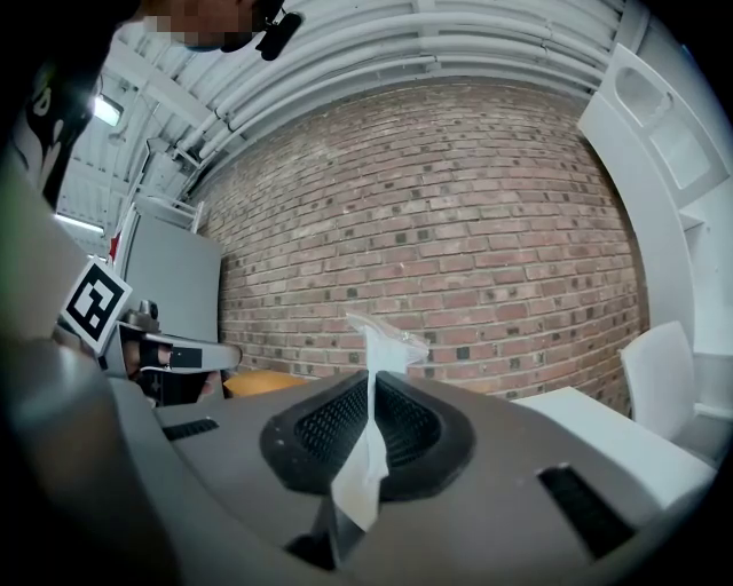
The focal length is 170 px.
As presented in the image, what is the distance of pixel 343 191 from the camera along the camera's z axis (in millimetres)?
702

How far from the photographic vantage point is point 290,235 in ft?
2.471

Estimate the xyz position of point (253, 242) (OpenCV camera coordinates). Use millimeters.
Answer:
(-645, -255, 830)

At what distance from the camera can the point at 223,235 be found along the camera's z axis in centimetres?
95.0

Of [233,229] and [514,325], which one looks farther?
[233,229]

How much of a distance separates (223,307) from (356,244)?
0.898 metres

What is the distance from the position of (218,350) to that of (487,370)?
2.155 ft

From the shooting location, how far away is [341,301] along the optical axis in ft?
2.084

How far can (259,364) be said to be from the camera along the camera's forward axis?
719mm

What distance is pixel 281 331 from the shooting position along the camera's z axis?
700mm

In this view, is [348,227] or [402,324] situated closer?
[402,324]

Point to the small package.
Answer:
(369,459)

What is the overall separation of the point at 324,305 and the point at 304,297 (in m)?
0.106

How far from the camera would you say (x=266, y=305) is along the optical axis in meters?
0.743

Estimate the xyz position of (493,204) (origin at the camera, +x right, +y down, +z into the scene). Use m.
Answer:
(0.452, -0.310, 0.522)

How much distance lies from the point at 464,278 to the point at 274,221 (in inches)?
35.97

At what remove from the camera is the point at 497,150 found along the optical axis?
0.529 metres
